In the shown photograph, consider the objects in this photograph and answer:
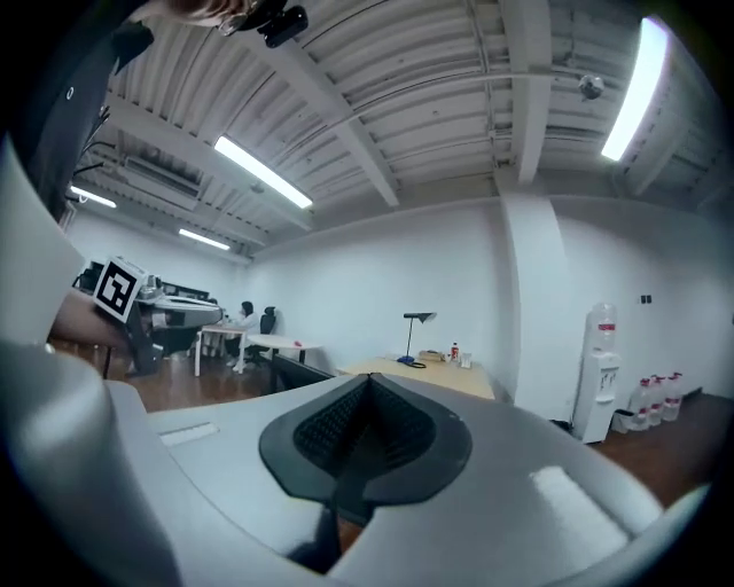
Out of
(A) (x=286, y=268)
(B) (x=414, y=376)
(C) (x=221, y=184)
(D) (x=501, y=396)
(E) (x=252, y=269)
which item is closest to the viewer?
(B) (x=414, y=376)

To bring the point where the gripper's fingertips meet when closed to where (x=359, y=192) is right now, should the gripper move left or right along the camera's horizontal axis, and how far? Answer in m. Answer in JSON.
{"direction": "left", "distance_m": 0.163}

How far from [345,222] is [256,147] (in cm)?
172.2

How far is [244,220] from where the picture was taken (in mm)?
3424

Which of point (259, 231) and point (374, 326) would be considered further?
point (259, 231)

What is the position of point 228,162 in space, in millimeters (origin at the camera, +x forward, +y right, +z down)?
(1649, -1940, -1734)

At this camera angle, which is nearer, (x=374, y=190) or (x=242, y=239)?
(x=374, y=190)

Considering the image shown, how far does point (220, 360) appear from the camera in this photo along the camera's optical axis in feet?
8.57

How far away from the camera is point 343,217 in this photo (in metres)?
2.82

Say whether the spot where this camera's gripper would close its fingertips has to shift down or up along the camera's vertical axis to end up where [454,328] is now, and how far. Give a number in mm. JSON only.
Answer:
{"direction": "down", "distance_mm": 392}

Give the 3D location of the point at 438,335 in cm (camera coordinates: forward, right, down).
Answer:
(185.4, 77.8, 53.4)

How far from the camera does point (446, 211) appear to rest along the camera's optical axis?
206.1 centimetres

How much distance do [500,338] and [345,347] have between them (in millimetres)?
1961

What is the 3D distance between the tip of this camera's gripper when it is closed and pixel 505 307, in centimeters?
204.2

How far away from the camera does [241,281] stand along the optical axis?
471.6cm

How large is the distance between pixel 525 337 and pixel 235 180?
381.8 centimetres

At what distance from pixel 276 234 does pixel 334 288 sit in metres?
2.50

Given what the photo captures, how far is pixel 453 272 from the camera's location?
74.74 inches

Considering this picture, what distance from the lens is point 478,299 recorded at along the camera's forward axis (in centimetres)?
170.7

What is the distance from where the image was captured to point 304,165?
2014 mm

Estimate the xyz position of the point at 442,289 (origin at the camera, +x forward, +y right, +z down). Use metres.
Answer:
(1.930, 0.838, 0.012)

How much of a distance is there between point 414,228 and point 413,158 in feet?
2.98

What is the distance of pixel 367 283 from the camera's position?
8.005 feet

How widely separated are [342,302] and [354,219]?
133.8 centimetres

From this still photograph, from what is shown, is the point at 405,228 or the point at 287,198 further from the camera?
the point at 287,198

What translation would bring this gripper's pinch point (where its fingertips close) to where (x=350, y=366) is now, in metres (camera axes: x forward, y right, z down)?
(1.171, -0.148, 0.557)

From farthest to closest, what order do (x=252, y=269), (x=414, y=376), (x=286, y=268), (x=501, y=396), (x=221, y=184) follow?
(x=252, y=269) > (x=286, y=268) > (x=221, y=184) > (x=501, y=396) > (x=414, y=376)
